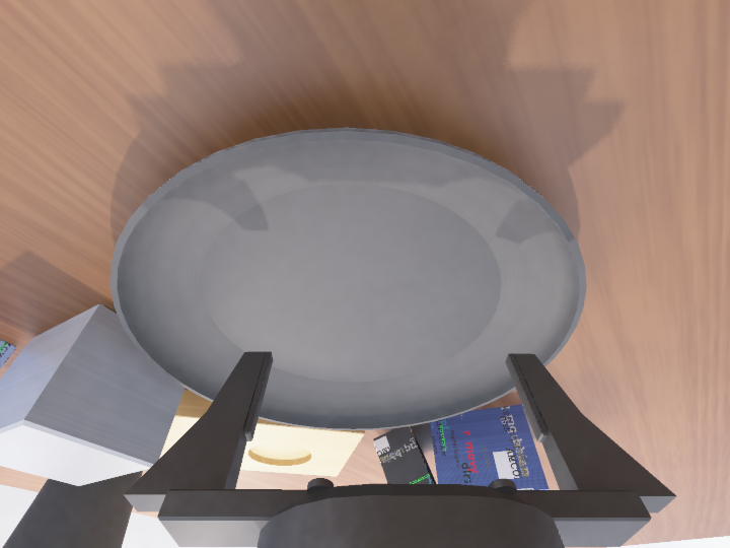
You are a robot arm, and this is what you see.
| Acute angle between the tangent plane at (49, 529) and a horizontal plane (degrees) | 84 |
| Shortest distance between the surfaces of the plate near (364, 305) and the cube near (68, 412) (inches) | 0.2 |
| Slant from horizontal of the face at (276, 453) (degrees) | 0 |
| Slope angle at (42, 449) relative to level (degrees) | 0 |
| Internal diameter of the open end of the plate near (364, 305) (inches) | 6.9 |
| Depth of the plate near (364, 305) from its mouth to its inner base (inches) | 0.7 |
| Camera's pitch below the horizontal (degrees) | 45 |
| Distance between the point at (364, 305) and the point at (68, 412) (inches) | 4.7 |
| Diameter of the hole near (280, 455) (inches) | 1.7 |
